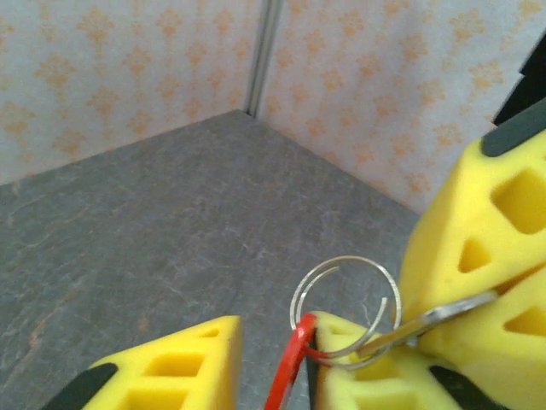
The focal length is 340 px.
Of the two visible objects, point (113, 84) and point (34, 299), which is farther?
point (113, 84)

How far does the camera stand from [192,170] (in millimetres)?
664

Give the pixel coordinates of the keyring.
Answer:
[289,376]

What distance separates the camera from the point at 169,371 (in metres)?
0.073

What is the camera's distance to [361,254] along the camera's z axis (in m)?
0.590

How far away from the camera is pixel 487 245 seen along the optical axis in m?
0.057

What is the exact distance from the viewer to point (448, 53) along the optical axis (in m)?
0.624

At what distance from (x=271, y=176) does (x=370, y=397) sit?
65.9cm

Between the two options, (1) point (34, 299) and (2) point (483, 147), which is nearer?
(2) point (483, 147)

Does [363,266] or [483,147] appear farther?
[363,266]

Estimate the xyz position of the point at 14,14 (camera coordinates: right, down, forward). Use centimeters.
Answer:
(-33.6, -25.2, 44.0)

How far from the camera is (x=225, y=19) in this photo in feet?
2.363

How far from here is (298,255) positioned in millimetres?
555

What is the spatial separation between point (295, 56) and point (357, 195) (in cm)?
37.3

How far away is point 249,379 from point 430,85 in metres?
0.624

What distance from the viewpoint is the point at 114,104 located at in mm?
622

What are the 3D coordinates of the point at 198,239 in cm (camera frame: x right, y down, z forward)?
(-11.2, 5.3, 53.3)

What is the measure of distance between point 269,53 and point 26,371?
31.01 inches
